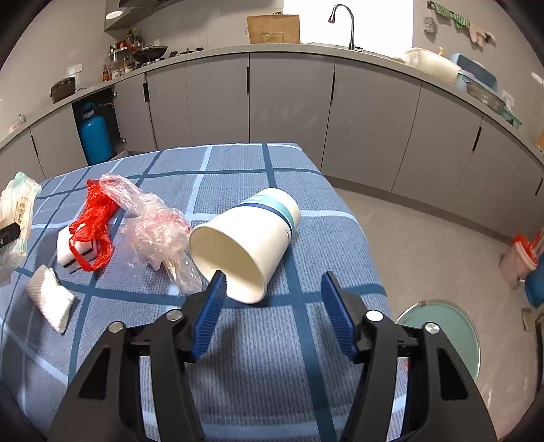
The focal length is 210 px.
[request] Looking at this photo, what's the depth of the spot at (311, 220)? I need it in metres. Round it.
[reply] approx. 0.23 metres
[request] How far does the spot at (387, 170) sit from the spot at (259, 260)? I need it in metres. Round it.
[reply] approx. 1.09 metres
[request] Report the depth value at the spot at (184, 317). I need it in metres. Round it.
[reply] approx. 0.07 metres
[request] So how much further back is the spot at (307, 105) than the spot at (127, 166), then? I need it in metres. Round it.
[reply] approx. 0.58 metres
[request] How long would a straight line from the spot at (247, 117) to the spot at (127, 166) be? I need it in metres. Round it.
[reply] approx. 0.88 metres
